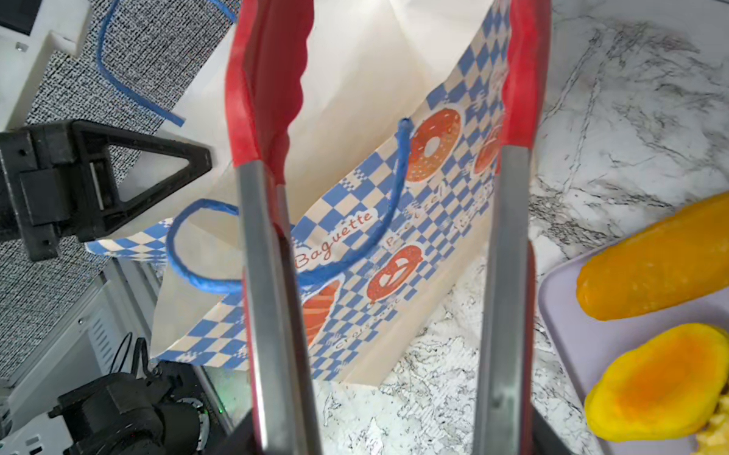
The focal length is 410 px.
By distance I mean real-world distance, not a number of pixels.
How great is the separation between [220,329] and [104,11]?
1.523ft

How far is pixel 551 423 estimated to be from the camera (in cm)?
37.2

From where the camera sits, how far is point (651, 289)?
1.063ft

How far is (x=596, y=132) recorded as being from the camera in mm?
424

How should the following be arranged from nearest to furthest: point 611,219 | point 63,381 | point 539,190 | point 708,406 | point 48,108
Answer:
point 708,406, point 611,219, point 539,190, point 48,108, point 63,381

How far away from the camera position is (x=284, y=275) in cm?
8.5

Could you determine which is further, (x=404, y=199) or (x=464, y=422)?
(x=464, y=422)

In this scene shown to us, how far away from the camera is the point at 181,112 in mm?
290

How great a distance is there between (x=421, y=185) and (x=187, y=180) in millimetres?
162

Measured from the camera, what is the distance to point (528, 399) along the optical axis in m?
0.07

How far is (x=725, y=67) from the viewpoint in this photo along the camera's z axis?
386 millimetres

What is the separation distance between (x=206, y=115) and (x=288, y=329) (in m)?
0.25

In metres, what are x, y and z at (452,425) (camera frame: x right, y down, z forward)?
(0.087, 0.177, 0.407)

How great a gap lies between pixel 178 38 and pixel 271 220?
1.937ft

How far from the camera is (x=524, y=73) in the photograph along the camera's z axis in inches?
3.44

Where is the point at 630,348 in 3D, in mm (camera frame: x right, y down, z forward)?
(238, 100, 357)

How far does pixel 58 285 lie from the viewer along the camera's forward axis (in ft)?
2.20

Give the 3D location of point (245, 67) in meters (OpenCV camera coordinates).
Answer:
(-0.027, -0.035, 0.094)

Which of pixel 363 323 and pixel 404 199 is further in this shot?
pixel 363 323

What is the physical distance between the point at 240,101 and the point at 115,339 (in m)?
0.66

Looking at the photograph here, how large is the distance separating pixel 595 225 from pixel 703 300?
105 mm

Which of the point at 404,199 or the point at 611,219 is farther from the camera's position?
the point at 611,219

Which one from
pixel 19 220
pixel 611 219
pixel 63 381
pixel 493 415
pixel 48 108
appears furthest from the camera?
pixel 63 381
